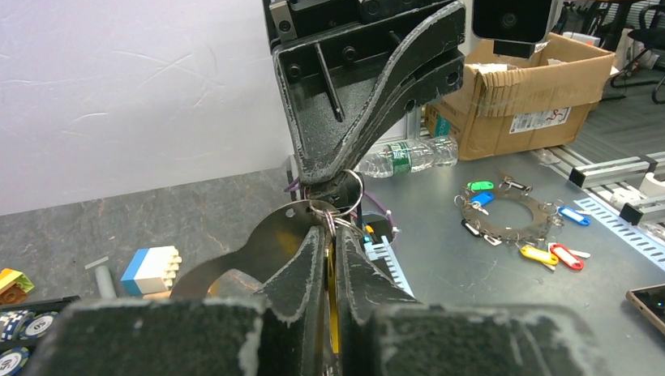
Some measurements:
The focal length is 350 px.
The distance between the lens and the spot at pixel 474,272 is 19 inches.
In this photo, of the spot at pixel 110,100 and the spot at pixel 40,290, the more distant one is the spot at pixel 110,100.
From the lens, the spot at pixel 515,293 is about 18 inches away.
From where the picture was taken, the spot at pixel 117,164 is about 29 inches away.
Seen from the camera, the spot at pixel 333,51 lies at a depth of 7 inches.
